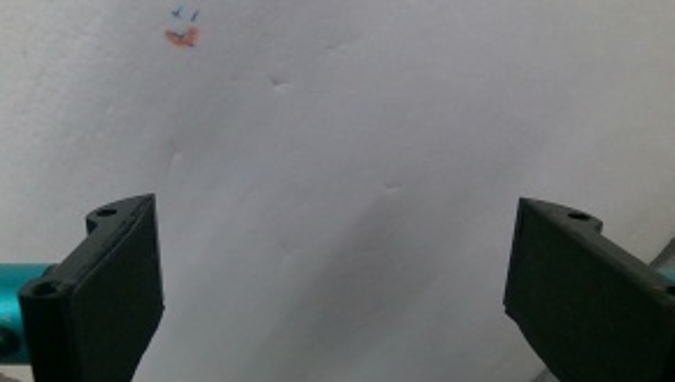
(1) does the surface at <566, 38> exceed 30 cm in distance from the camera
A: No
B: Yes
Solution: A
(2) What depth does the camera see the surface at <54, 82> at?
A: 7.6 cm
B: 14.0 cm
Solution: B
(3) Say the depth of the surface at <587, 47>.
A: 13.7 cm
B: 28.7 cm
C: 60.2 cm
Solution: A
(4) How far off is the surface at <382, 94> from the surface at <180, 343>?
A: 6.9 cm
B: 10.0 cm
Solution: B
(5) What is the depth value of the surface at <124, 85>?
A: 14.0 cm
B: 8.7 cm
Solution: A
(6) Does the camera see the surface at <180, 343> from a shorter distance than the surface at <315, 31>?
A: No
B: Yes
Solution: A
